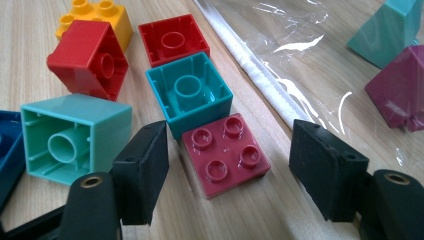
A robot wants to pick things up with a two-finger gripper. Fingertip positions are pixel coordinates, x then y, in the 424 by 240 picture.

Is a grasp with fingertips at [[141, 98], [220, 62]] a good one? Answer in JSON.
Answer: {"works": true}

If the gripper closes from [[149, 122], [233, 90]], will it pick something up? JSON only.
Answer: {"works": true}

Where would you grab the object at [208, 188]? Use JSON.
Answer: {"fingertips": [[143, 122], [237, 87]]}

